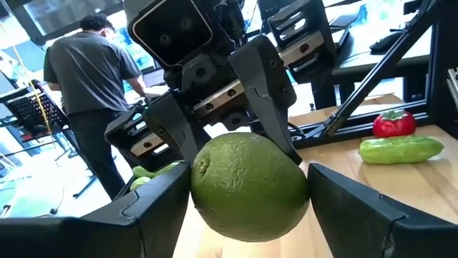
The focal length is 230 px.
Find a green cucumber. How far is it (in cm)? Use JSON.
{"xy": [411, 149], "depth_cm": 38.4}
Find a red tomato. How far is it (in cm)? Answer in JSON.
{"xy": [395, 122], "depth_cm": 42.0}
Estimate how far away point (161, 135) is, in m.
0.162
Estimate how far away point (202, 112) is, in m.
0.176
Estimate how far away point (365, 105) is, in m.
0.613
